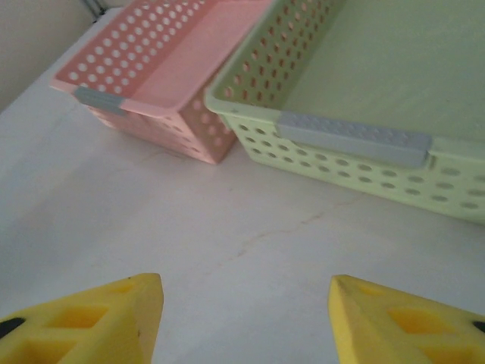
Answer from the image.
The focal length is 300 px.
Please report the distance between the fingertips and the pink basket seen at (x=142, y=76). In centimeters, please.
Around 37.8 centimeters.

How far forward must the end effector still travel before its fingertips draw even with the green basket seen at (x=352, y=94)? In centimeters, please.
Around 20.9 centimeters.

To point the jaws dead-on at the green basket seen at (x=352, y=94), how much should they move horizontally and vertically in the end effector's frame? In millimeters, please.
98 millimeters to the right, 22 millimeters up.

